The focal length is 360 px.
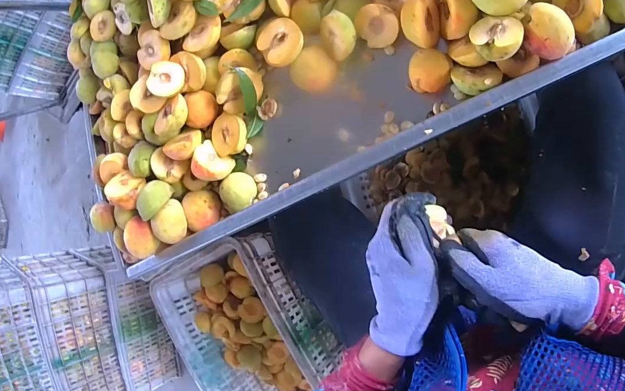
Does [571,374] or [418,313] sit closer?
[571,374]

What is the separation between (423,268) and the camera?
0.942 ft

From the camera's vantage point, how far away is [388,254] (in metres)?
0.30

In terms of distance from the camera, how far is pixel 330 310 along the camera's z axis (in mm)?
522

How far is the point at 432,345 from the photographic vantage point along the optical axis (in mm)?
311

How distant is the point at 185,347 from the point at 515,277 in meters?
0.83

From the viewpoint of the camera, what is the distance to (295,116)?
0.51m

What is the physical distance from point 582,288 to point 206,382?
875 millimetres

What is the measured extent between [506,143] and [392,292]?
1.378ft

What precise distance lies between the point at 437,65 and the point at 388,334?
0.982ft

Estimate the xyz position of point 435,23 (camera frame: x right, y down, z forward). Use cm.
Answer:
(14.7, -21.4, 38.9)

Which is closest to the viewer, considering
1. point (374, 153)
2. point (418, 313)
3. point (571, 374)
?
point (571, 374)

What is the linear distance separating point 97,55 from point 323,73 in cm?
43.6

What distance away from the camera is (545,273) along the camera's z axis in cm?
24.0

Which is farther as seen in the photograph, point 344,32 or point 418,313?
point 344,32

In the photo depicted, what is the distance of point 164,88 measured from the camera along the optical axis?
1.543 ft

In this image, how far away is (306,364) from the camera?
682 millimetres

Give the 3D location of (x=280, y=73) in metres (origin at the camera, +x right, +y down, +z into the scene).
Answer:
(-0.051, -0.179, 0.511)

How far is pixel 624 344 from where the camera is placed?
0.20m

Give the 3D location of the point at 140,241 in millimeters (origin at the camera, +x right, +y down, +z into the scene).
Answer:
(-281, 77, 531)

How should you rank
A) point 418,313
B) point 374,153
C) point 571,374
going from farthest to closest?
point 374,153 > point 418,313 > point 571,374

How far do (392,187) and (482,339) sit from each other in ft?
1.23
